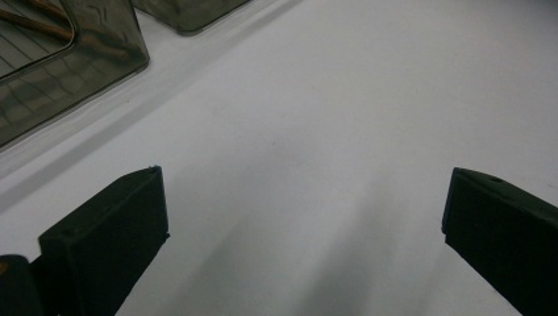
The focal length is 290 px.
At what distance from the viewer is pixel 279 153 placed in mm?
153

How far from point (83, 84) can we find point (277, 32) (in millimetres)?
132

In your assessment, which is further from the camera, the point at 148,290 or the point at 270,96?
the point at 270,96

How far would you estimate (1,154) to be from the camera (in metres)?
0.14

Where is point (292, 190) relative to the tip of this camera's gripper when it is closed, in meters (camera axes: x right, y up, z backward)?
(-0.003, -0.008, -0.029)

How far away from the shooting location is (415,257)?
5.07 inches

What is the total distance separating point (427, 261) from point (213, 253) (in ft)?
0.31

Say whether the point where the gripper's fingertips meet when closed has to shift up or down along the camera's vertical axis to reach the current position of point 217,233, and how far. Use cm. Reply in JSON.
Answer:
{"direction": "down", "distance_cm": 2.6}

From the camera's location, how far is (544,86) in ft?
0.67

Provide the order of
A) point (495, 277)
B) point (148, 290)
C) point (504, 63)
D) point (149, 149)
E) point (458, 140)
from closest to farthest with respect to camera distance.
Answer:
point (495, 277) < point (148, 290) < point (149, 149) < point (458, 140) < point (504, 63)

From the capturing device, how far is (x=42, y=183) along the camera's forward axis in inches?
5.21

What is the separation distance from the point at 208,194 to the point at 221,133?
0.121 ft

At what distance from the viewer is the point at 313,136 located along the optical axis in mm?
162

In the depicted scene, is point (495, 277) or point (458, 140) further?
point (458, 140)

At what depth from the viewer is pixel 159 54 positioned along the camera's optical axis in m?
0.19

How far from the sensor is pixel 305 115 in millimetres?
170

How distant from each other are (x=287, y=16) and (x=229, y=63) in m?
0.07

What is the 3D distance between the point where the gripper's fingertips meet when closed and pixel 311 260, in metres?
0.04

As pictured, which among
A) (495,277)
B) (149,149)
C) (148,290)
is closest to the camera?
(495,277)

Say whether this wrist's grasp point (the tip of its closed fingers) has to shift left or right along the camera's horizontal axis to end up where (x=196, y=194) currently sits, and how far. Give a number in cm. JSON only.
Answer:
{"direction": "left", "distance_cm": 4.9}

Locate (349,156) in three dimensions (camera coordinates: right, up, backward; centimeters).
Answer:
(3.9, 0.1, -15.7)

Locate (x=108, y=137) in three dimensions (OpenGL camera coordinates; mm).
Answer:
(-90, 11, -149)

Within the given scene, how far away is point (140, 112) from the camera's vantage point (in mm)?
160

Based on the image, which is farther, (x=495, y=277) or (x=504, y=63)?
(x=504, y=63)

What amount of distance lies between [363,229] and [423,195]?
0.04m

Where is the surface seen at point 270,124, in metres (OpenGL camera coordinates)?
(-0.005, 0.019, -0.164)

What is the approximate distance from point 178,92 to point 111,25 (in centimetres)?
4.7
